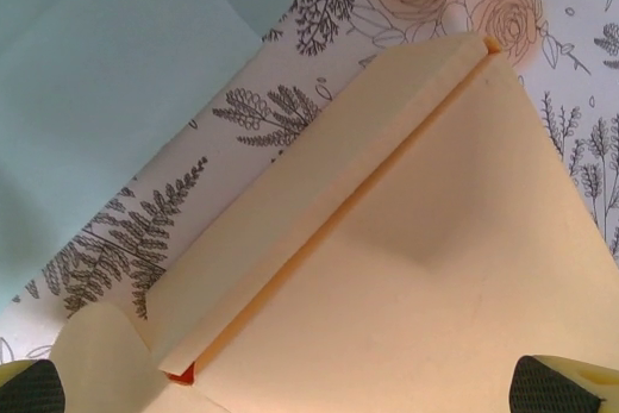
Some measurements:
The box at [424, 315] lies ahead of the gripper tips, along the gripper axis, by 2.3 centimeters.
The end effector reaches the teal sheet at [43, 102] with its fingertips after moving 5.7 centimeters to the left, 4.6 centimeters up and 4.1 centimeters forward.
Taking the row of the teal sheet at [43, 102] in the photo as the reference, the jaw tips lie below it.
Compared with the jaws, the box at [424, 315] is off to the right.
